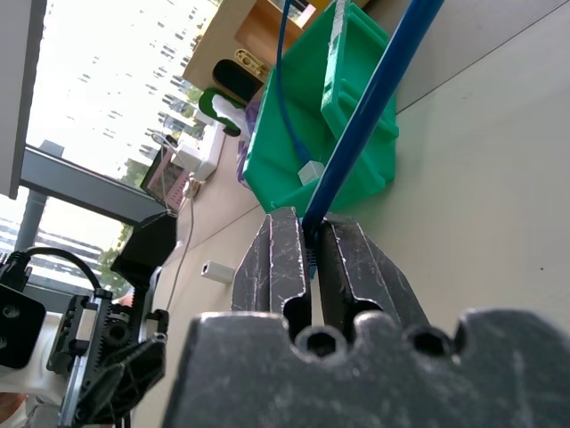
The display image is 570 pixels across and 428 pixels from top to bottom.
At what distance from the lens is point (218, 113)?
0.44 metres

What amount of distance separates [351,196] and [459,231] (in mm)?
88

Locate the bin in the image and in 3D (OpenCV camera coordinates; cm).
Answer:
(307, 89), at (2.9, -13.4, 37.6)

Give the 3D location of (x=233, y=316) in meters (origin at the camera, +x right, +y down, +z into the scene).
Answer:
(-0.007, 0.015, 0.053)

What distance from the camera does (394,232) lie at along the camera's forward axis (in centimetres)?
24.5

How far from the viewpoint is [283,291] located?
0.06 meters

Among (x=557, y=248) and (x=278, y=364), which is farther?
(x=557, y=248)

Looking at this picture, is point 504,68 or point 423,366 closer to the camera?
point 423,366

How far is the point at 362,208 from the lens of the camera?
0.936ft

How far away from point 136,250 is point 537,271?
0.750 ft

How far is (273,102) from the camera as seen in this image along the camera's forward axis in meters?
0.37

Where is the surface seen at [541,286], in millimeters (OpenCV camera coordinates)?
(116, 32, 156)

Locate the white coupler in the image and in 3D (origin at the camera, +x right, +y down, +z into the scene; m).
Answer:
[211,271], at (-0.086, 0.070, 0.435)

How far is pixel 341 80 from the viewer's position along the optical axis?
249 mm

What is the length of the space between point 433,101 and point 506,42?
0.06 m

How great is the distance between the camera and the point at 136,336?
9.10 inches

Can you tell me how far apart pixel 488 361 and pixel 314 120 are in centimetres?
36.0

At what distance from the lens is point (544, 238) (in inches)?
6.39

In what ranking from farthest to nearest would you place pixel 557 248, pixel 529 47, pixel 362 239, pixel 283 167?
1. pixel 283 167
2. pixel 529 47
3. pixel 557 248
4. pixel 362 239
